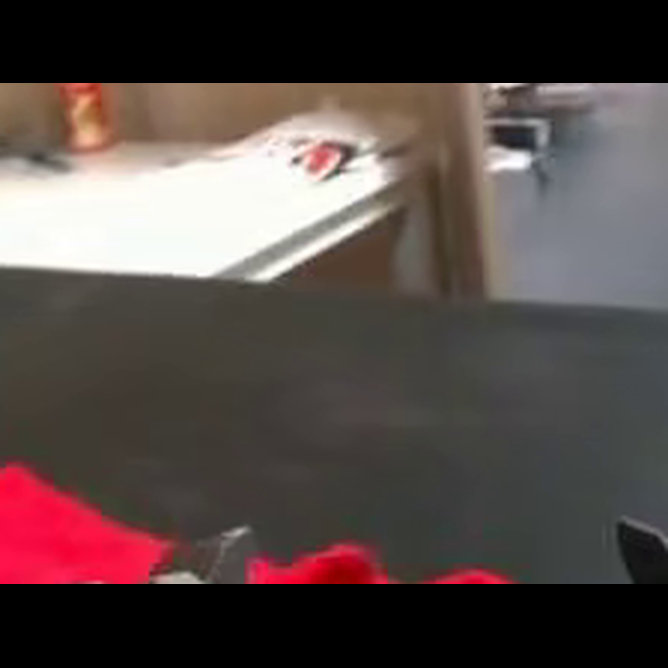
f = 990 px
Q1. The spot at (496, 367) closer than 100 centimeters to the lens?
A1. yes

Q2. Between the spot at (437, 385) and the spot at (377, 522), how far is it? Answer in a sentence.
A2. I'd say 14.0 centimeters.

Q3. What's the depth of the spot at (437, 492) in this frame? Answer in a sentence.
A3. I'd say 44.7 centimeters.

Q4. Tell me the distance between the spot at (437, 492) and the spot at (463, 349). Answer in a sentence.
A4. The distance is about 16.2 centimeters.

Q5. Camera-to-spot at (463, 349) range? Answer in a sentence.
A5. It's roughly 59.4 centimeters from the lens.

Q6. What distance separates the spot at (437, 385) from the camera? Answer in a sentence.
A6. I'd estimate 55.3 centimeters.

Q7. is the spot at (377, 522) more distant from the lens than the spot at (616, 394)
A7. no

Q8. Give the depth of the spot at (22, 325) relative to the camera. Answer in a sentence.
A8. It's roughly 74.1 centimeters from the lens.

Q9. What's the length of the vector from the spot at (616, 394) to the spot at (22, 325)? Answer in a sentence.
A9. My estimate is 44.4 centimeters.

